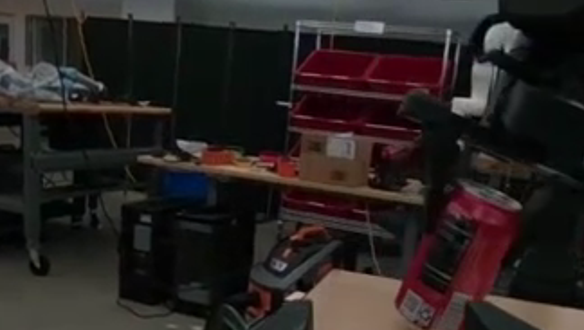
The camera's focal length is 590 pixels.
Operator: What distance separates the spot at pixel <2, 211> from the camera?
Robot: 388.4cm
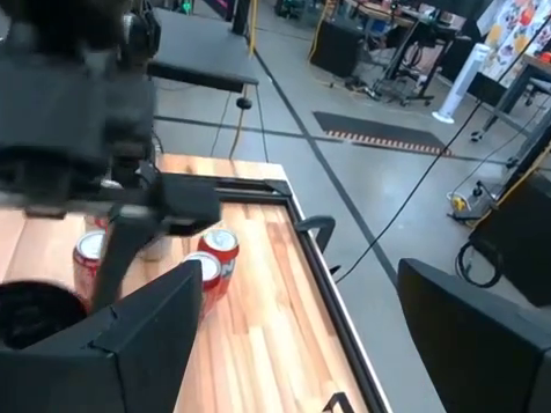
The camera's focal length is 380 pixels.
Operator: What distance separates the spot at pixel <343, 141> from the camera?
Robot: 340.4cm
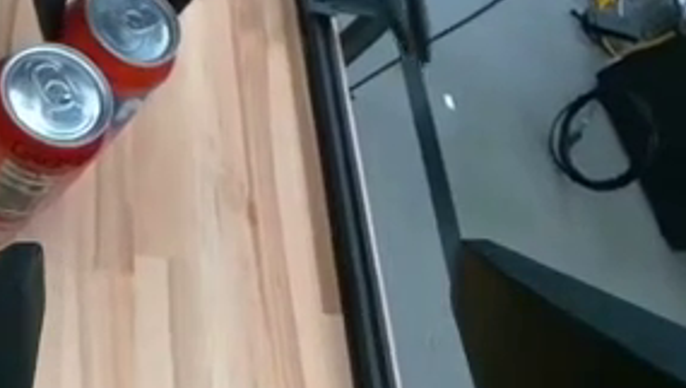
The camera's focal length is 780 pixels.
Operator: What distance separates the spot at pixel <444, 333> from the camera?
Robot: 182.3cm
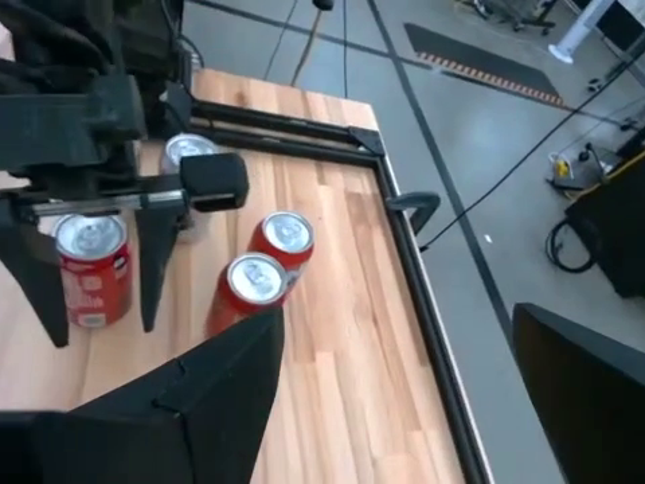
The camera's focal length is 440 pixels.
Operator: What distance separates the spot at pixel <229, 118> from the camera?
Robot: 69.2cm
